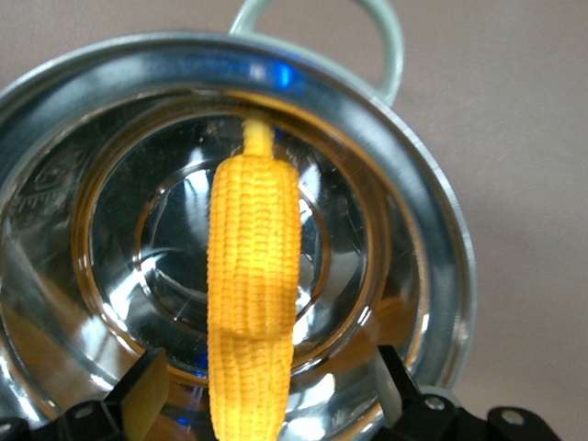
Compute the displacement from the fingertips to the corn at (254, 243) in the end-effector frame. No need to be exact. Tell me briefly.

1cm to the left, 5cm up and 2cm forward to get there.

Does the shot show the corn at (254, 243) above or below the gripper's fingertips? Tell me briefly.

In the shot, the corn at (254, 243) is above the gripper's fingertips.

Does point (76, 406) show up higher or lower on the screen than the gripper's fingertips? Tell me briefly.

Point (76, 406) is lower in the picture.

